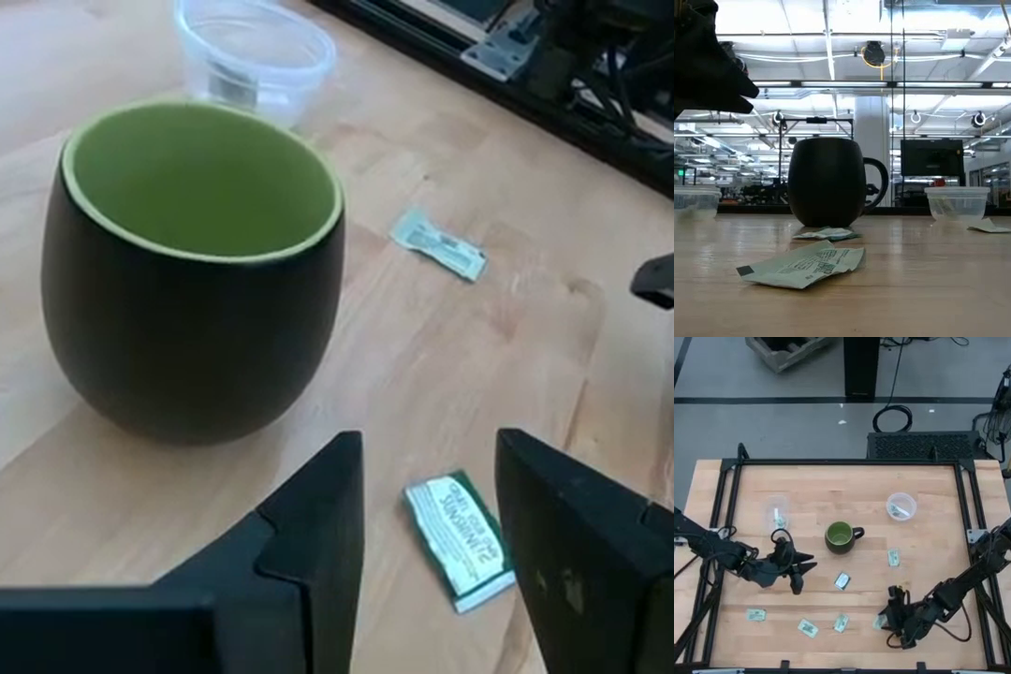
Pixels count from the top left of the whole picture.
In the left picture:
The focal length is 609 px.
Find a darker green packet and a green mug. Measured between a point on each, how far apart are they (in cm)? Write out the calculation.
Darker green packet: at (461, 537), depth ≈ 24.9 cm
Green mug: at (193, 264), depth ≈ 16.4 cm
Offset across the image ≈ 13.2 cm
Depth offset = 24.9 - 16.4 = 8.5 cm
Total distance = √(offset across the image² + depth offset²) = √(13.2² + 8.5²) = 15.7 cm
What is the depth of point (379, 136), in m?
0.460
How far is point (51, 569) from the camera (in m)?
0.197
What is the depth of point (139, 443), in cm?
23.6
